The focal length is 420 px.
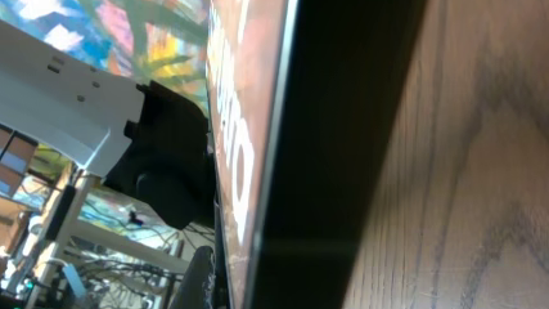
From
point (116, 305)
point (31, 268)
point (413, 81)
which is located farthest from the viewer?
point (116, 305)

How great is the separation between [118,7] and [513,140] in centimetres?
99.9

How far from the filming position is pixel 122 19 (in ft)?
3.461

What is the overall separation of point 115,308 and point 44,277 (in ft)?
6.483

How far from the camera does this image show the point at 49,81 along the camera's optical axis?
0.256 m

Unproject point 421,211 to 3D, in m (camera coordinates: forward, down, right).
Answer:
(0.280, 0.035, 0.091)

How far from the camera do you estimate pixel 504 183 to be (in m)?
0.245

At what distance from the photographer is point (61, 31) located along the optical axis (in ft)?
3.754

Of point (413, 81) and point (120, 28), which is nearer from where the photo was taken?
point (413, 81)

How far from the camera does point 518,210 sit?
233 mm

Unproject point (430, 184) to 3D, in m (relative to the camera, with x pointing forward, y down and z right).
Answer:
(0.283, 0.019, 0.098)

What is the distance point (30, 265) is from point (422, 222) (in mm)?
1447

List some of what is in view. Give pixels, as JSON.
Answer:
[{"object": "phone", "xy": [327, 89]}]

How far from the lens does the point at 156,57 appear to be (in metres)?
1.175

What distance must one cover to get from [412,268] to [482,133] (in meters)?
0.092

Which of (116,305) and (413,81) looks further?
(116,305)

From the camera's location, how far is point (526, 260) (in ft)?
0.727

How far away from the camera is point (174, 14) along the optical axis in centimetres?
100.6
